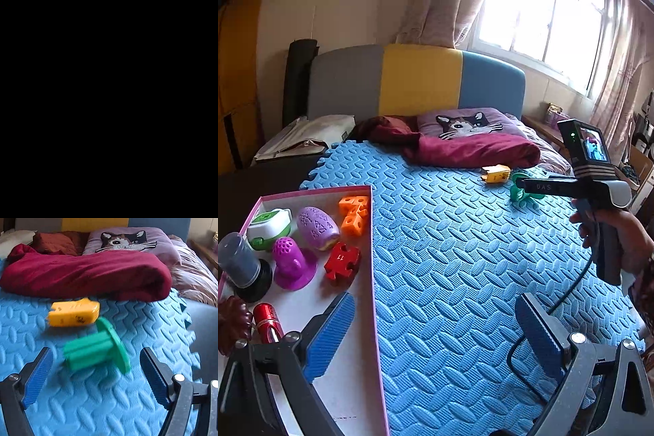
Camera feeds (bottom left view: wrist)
Query: How wide does the hand have to open to take the yellow block near x=74, y=316?
Result: Roughly 36 millimeters.
Query: Which one is more in the foreground, the yellow block near x=74, y=316 or the cat pillow near x=126, y=241?
Result: It looks like the yellow block is nearer.
Query: How long is the yellow block near x=74, y=316, as best you can tell?
Result: It comes to about 71 millimeters.
Query: need distance the maroon blanket near x=85, y=274 to the yellow block near x=74, y=316
Result: Somewhere around 74 millimeters.
